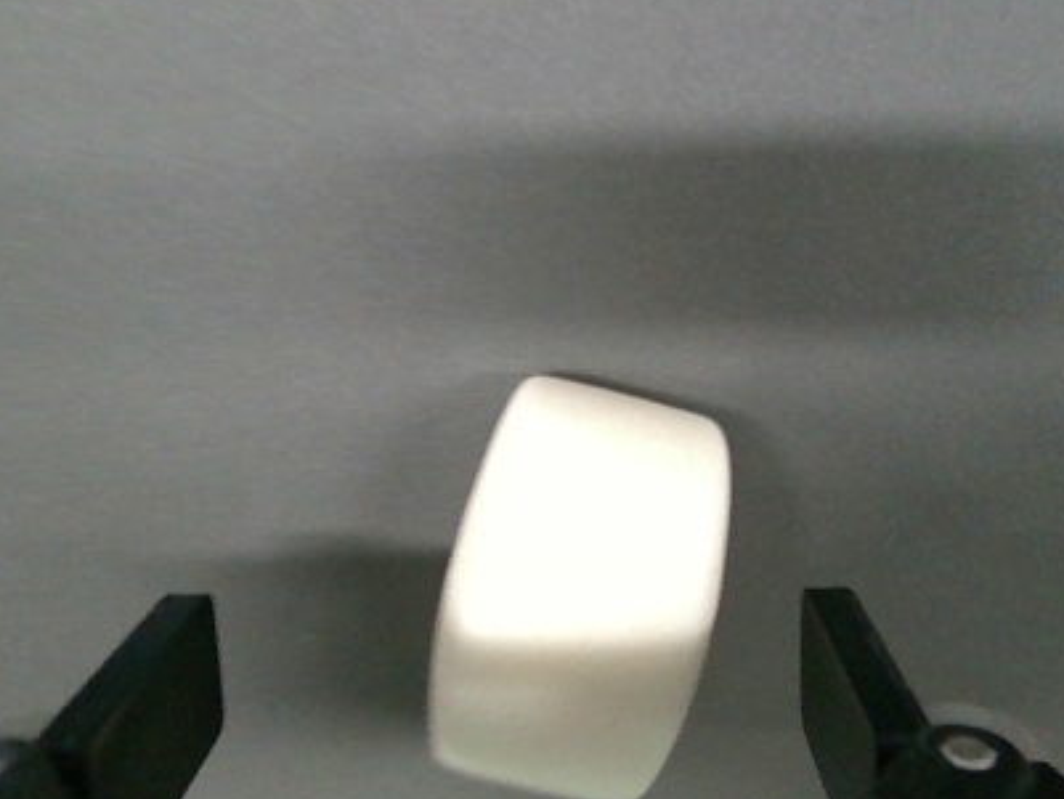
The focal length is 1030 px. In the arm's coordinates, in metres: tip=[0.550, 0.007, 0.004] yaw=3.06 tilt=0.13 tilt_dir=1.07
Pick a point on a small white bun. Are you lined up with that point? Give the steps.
Small white bun: pixel (585, 580)
Going straight down, the gripper lands at: (514, 660)
Offset right in the picture ≈ 0.013 m
Offset up in the picture ≈ 0.022 m
Picture right, in the arm's axes = (cos(yaw), sin(yaw)) = (cos(3.06), sin(3.06)) = (-0.997, 0.082)
Picture up, in the arm's axes = (-sin(yaw), cos(yaw)) = (-0.082, -0.997)
Move = offset right · picture right + offset up · picture up = 0.013 · (-0.997, 0.082) + 0.022 · (-0.082, -0.997) = (-0.015, -0.021) m
New position = tip + move = (0.550, 0.007) + (-0.015, -0.021) = (0.535, -0.014) m
Distance to move = √((-0.015)² + (-0.021)²) = 0.026 m
Lined up (within 0.02 m)? 0.026 ≥ 0.02, so no
